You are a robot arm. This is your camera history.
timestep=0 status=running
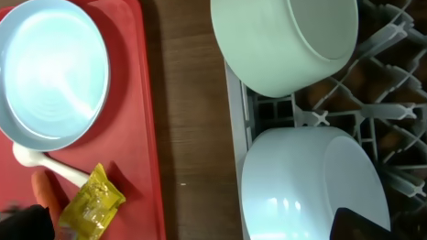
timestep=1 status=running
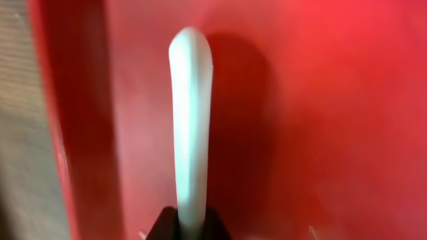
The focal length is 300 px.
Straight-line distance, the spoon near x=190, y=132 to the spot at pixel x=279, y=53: 29 millimeters.
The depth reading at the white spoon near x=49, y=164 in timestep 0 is 355 millimeters.
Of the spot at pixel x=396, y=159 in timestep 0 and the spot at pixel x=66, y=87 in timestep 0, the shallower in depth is the spot at pixel x=396, y=159 in timestep 0.
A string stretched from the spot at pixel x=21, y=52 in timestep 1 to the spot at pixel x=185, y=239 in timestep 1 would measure 93 millimeters.
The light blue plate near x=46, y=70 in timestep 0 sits 355 millimeters from the camera.
